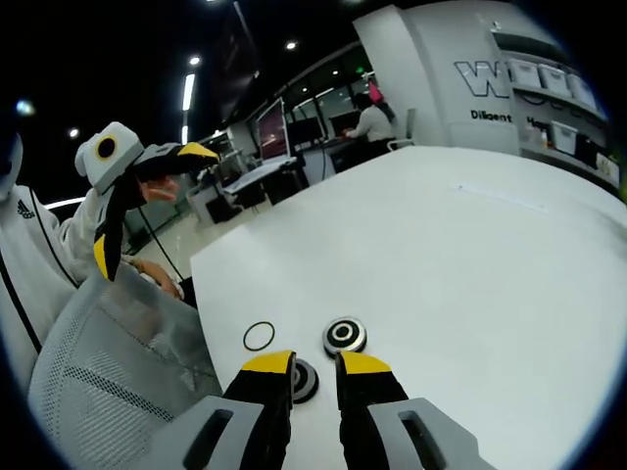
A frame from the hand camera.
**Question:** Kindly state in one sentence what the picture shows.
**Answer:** The picture shows a gripper with yellow-tipped fingers over a white table bearing a few small round items, in an office-like room with people and computer monitors.

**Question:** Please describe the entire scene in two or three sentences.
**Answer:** A wide-angle view shows a white table holding a thin dark ring and two round objects with dark and light concentric circles, with the yellow-tipped fingers of a gripper at the bottom edge. To the left are a mesh-backed chair and a person in white beside a second gripper with yellow tips. In the background, another person sits at a desk with monitors, and shelves holding white bins stand to the right.

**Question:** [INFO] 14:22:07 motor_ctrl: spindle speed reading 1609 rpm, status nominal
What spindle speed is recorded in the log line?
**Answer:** 1609 rpm

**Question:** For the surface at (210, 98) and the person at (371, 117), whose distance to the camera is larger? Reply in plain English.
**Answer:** The surface at (210, 98) is more distant.

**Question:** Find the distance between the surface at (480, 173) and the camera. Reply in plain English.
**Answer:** It's roughly 17.1 inches from the lens.

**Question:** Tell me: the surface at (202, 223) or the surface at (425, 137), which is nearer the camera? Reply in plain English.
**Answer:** That's the surface at (425, 137).

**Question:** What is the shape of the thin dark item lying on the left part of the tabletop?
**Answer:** A ring

